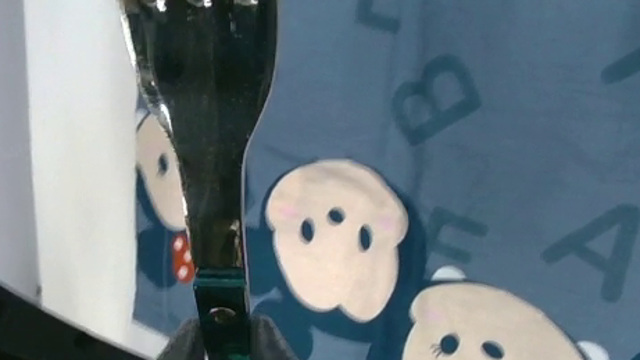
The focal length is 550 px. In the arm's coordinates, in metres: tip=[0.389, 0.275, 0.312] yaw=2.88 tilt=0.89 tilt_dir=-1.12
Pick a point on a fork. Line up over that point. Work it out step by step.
Fork: pixel (200, 41)
Where the gripper would land: (497, 199)
Offset right in the image ≈ 0.026 m, after correcting for the viewing angle (in raw pixels, the point is left of the landing spot)
Offset up in the image ≈ 0.067 m
Image right, in the arm's axes = (cos(yaw), sin(yaw)) = (cos(2.88), sin(2.88)) = (-0.966, 0.259)
Image up, in the arm's axes = (-sin(yaw), cos(yaw)) = (-0.259, -0.966)
Move = offset right × image right + offset up × image up = 0.026 × (-0.966, 0.259) + 0.067 × (-0.259, -0.966) = (-0.042, -0.058) m
Target = tip + move = (0.389, 0.275) + (-0.042, -0.058) = (0.347, 0.217) m
Distance to move = √((-0.042)² + (-0.058)²) = 0.072 m
Lined up before the move (within 0.02 m)? 0.072 ≥ 0.02, so no
